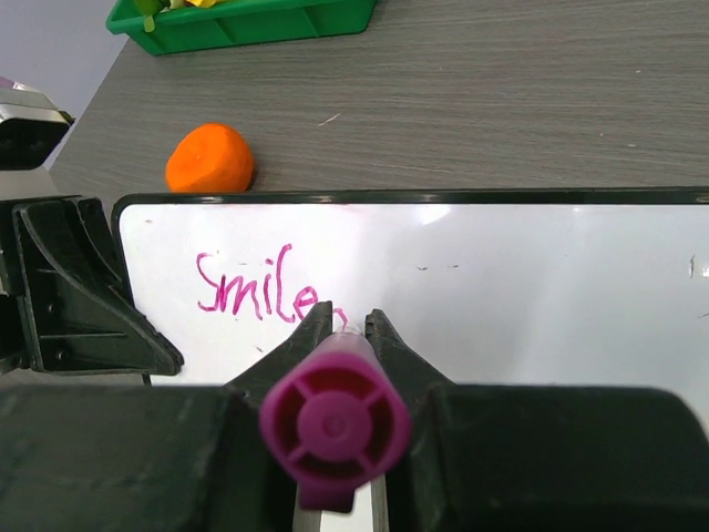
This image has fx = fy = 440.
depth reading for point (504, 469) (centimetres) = 3.0
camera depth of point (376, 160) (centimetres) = 37.7
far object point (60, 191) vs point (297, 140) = point (60, 191)
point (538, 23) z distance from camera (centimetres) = 36.1
